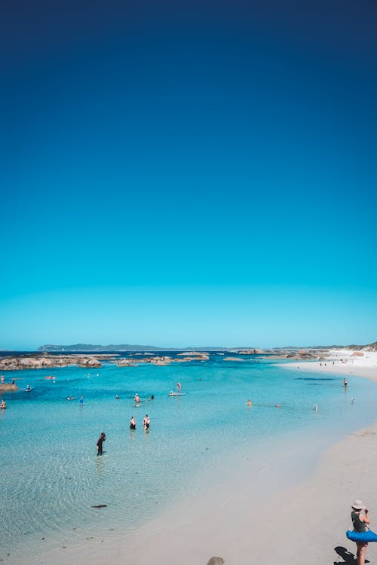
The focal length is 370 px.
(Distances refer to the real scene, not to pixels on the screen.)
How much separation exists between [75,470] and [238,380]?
51.7 m

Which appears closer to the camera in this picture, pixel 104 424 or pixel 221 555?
pixel 221 555

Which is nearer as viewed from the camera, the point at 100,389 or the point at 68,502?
the point at 68,502

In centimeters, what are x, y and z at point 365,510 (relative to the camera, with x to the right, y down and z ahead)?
(439, 566, 913)

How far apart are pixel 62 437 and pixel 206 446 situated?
1023 centimetres

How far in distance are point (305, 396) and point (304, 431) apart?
18956 millimetres

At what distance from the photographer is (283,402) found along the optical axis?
3853 cm

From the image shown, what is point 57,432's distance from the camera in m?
26.9

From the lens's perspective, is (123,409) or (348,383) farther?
(348,383)

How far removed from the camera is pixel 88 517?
42.9 ft

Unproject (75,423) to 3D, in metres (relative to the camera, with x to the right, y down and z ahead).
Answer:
(-9.25, 11.52, 30.00)

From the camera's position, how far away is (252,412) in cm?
3312

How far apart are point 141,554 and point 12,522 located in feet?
17.7

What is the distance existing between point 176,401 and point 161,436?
17.4 metres

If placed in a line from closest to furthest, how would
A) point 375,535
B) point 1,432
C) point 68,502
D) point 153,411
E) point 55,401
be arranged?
point 375,535 < point 68,502 < point 1,432 < point 153,411 < point 55,401

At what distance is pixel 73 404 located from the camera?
132ft

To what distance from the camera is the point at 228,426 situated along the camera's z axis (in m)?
27.2

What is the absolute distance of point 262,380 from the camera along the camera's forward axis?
65.1 meters

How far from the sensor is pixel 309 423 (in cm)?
2775

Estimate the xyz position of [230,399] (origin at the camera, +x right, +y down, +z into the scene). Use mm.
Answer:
(4829, 13530, 42469)

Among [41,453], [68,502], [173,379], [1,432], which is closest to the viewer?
[68,502]

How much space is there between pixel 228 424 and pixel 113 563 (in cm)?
1895

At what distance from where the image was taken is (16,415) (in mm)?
34000
